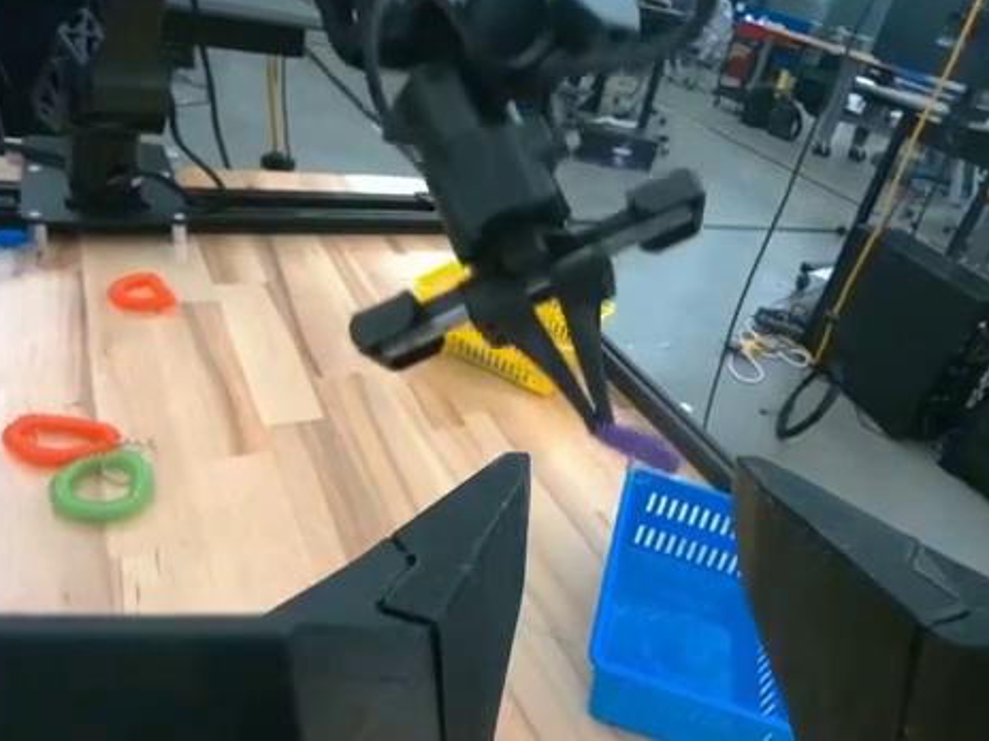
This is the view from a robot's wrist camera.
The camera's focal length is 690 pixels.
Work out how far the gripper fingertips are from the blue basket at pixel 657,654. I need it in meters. About 0.317 meters.
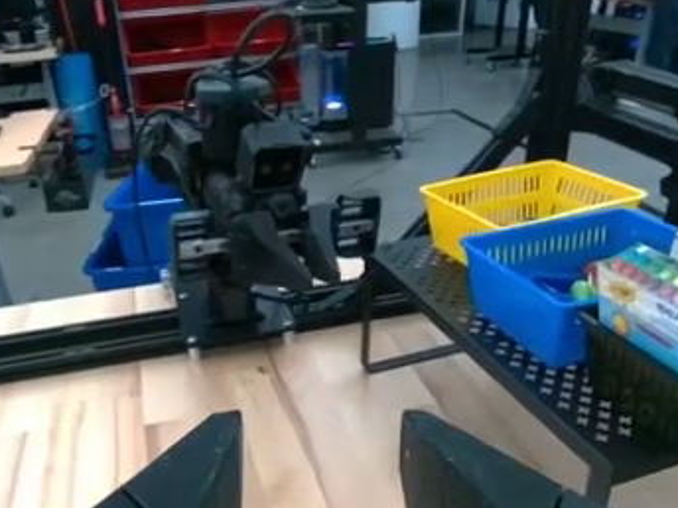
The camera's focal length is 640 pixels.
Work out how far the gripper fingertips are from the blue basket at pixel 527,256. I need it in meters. About 0.421 meters.
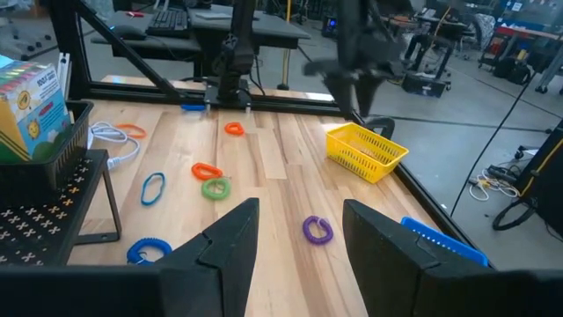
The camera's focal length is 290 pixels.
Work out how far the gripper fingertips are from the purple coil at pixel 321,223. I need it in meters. About 0.364 meters.
